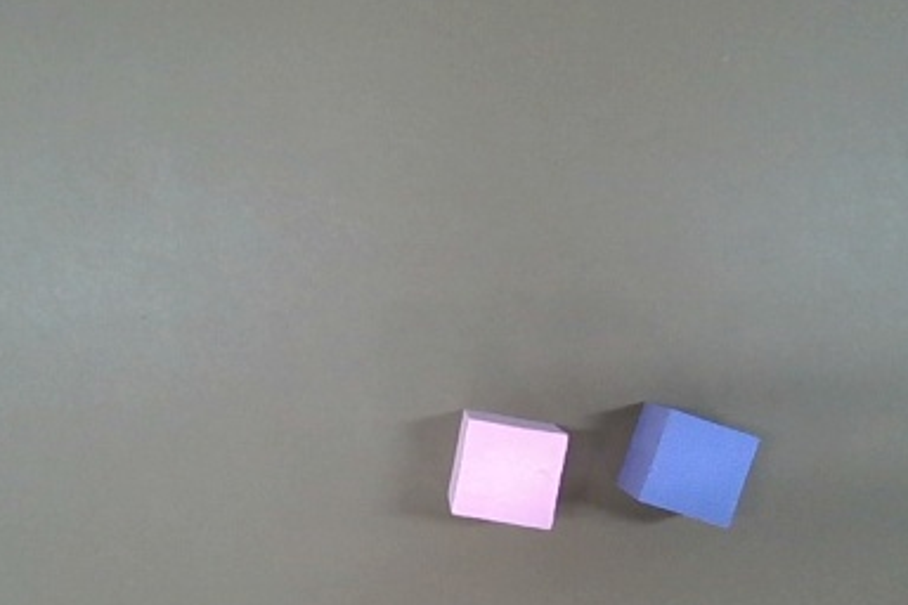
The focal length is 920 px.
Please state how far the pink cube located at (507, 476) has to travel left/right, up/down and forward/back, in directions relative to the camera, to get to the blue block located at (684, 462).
110 millimeters right / 8 millimeters up / 5 millimeters forward.
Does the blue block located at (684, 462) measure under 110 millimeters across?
Yes.
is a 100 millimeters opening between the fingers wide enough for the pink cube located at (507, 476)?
Yes.
